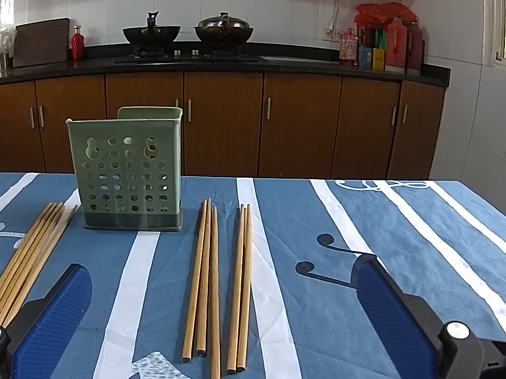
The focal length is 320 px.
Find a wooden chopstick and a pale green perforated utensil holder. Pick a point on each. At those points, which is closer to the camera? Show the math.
Wooden chopstick: pixel (203, 214), depth ≈ 43.0 cm
Pale green perforated utensil holder: pixel (126, 160), depth ≈ 35.7 cm
Compare the depths: 35.7 < 43.0
Answer: pale green perforated utensil holder
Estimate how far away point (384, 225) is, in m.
0.424
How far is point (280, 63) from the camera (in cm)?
157.3
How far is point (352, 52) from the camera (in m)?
1.928
